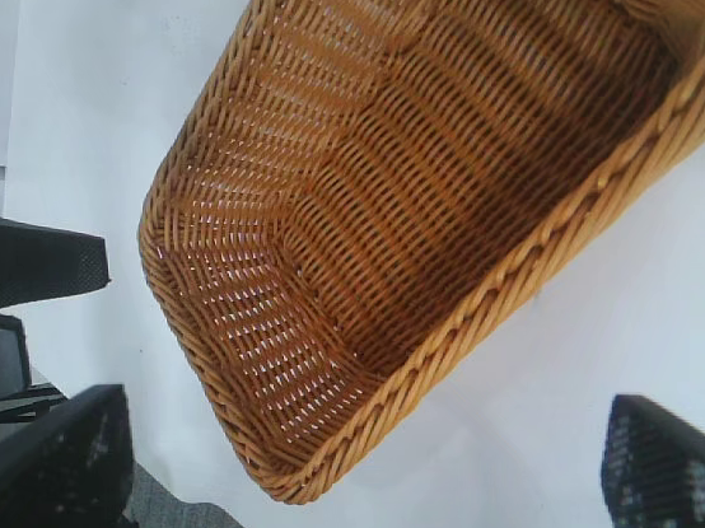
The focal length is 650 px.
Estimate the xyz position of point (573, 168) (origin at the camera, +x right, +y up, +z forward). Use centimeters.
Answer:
(9.9, 4.3, 29.0)

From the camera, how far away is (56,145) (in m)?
0.581

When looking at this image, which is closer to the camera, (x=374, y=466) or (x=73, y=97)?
(x=374, y=466)

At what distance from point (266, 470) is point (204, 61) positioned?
11.36 inches

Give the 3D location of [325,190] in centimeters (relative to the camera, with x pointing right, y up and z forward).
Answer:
(-1.6, 4.3, 38.1)

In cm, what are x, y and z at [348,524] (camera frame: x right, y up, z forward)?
(-0.2, -15.2, 38.1)

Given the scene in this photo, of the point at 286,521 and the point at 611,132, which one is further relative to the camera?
the point at 286,521

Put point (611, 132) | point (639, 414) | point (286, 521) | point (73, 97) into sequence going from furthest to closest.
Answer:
point (73, 97)
point (286, 521)
point (611, 132)
point (639, 414)

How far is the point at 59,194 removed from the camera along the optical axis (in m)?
0.580

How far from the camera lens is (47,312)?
0.604 meters

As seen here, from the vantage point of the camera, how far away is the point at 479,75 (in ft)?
1.047

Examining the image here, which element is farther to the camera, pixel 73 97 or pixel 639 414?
pixel 73 97

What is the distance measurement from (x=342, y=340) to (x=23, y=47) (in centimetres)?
45.0

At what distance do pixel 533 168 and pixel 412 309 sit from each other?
9.6 cm

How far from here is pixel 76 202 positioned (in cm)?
56.3

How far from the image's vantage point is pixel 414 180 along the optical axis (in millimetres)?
343

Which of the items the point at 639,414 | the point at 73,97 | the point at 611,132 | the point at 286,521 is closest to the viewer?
the point at 639,414

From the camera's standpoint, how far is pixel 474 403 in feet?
1.068

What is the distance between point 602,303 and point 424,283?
0.298 feet

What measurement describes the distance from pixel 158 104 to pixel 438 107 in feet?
0.805

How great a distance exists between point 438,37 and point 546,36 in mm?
58

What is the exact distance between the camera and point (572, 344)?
11.58 inches

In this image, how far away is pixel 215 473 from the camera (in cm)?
46.0
